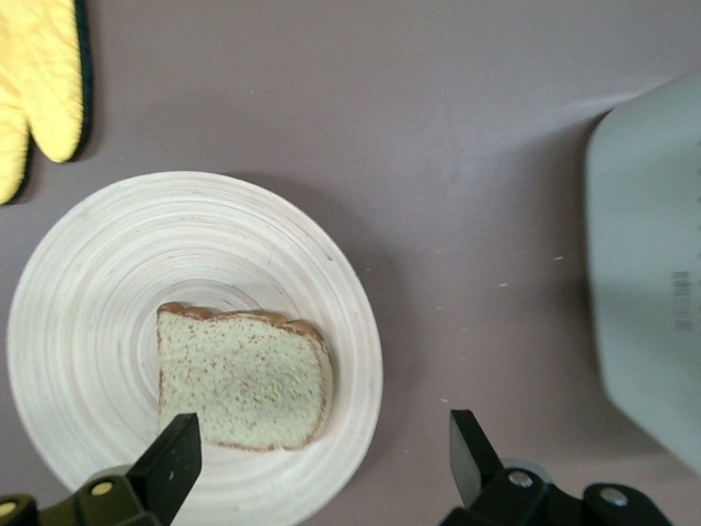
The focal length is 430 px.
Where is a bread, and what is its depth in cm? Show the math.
Location: (252, 372)
Opposite edges: (160, 371), (332, 388)
Span in pixels = √((332 - 160)² + (388 - 371)²) = 173 px
True span ≈ 14.4 cm
Distance = focal length × true span / span in pixels = 430 × 14.4 / 173 = 35.8 cm
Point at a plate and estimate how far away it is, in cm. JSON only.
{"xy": [208, 240], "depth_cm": 33.8}
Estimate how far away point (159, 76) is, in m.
0.352
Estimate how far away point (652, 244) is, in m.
0.238
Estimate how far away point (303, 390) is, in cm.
32.8
